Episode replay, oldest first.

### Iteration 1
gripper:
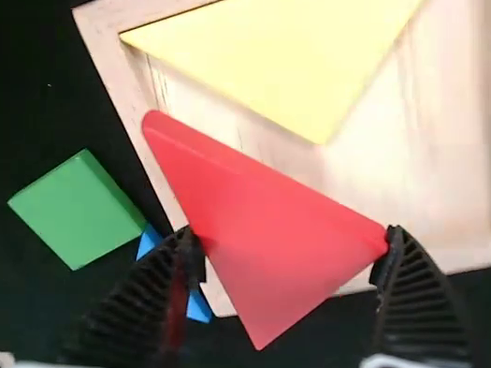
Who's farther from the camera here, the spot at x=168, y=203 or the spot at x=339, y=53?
spot at x=168, y=203

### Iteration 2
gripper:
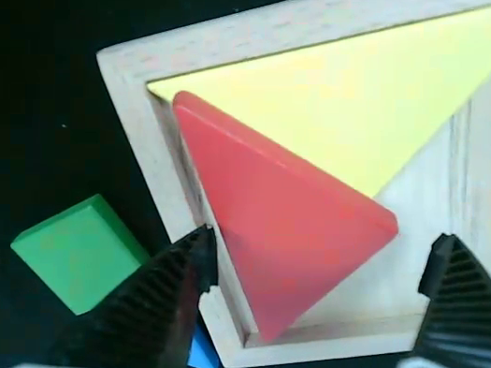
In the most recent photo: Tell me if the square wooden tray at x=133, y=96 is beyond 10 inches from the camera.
No

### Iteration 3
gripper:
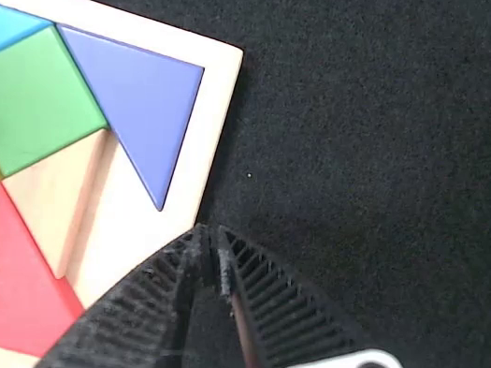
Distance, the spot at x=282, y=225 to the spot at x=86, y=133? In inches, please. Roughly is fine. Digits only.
3
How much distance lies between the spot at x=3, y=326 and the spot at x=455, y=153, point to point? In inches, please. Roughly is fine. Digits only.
6
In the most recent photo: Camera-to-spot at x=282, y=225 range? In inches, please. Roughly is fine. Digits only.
6
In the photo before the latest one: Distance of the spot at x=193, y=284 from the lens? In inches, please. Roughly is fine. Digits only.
4
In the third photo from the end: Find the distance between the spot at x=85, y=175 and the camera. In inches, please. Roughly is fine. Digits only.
6
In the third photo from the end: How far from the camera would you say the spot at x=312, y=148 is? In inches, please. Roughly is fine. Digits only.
6
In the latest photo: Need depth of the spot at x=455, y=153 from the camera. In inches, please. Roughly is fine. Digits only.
6
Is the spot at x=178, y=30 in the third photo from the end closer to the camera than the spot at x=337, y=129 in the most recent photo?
Yes
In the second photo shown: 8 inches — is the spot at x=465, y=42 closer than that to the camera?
Yes
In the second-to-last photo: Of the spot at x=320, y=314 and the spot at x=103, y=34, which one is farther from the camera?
spot at x=320, y=314
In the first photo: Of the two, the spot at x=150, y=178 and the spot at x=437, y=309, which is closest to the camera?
spot at x=437, y=309
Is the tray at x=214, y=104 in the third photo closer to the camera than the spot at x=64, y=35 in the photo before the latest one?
No
